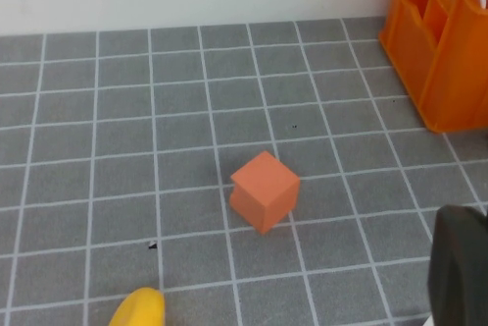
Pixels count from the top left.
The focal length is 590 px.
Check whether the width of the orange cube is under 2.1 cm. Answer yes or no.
No

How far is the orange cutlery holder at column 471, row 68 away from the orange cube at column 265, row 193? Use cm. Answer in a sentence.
The distance separating the orange cutlery holder at column 471, row 68 and the orange cube at column 265, row 193 is roughly 19.1 cm.

